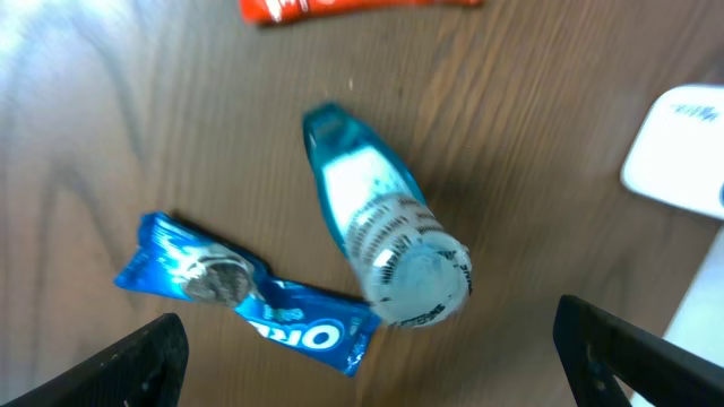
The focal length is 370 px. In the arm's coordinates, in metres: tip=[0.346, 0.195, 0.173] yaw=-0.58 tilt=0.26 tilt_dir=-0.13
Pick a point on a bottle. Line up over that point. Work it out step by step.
Bottle: pixel (408, 259)
Spot straight below the gripper: (300, 173)
Error right in the picture ≈ 0.016 m
Error up in the picture ≈ 0.017 m, ignoring height (the point only appears below the landing spot because of the viewpoint)
Picture right, in the arm's axes = (cos(yaw), sin(yaw)) = (cos(-0.58), sin(-0.58)) = (0.836, -0.548)
Picture up, in the arm's axes = (-sin(yaw), cos(yaw)) = (0.548, 0.836)
Move = error right × picture right + error up × picture up = 0.016 × (0.836, -0.548) + 0.017 × (0.548, 0.836) = (0.023, 0.005) m
Target = tip + move = (0.346, 0.195) + (0.023, 0.005) = (0.369, 0.200) m
Distance to move = √(0.023² + 0.005²) = 0.024 m
Lined up already (within 0.02 m)? 0.024 ≥ 0.02, so no
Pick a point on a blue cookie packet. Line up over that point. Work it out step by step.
Blue cookie packet: pixel (189, 267)
Spot straight below the gripper: (300, 173)
Error right in the picture ≈ -0.075 m
Error up in the picture ≈ -0.052 m
Picture right, in the arm's axes = (cos(yaw), sin(yaw)) = (cos(-0.58), sin(-0.58)) = (0.836, -0.548)
Picture up, in the arm's axes = (-sin(yaw), cos(yaw)) = (0.548, 0.836)
Move = error right × picture right + error up × picture up = -0.075 × (0.836, -0.548) + (-0.052) × (0.548, 0.836) = (-0.091, -0.002) m
Target = tip + move = (0.346, 0.195) + (-0.091, -0.002) = (0.255, 0.193) m
Distance to move = √((-0.091)² + (-0.002)²) = 0.091 m
Lined up already (within 0.02 m)? 0.091 ≥ 0.02, so no
